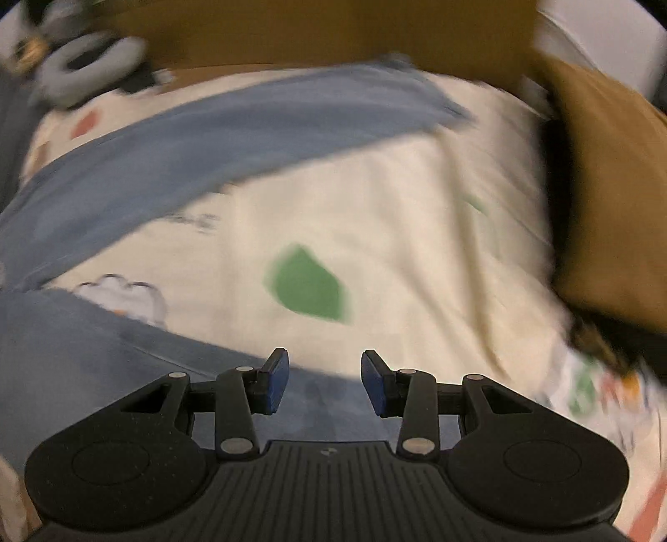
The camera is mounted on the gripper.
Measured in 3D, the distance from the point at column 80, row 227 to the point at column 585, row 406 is fifty-eight centimetres.
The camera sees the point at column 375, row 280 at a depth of twenty-five centimetres.
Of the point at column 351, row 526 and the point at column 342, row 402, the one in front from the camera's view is the point at column 351, row 526.
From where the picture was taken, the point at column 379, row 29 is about thirty-four centimetres away.
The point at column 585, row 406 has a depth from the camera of eighteen centimetres.
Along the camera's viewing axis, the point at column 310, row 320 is twenty-four centimetres out.
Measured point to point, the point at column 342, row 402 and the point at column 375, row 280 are ten centimetres apart.
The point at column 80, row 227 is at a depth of thirty centimetres.
